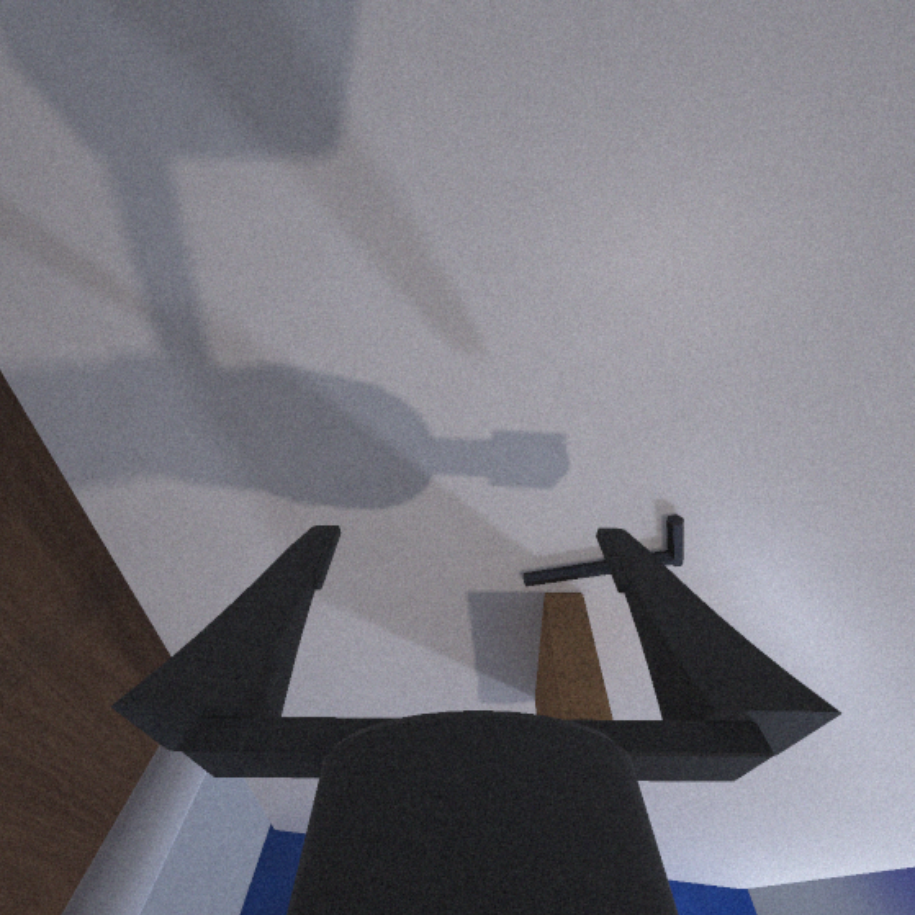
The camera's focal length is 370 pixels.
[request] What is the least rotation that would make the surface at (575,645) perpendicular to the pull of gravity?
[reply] 90°
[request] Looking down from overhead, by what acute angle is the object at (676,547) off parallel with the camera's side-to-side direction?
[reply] 20°
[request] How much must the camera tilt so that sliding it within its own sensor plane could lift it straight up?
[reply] 54°
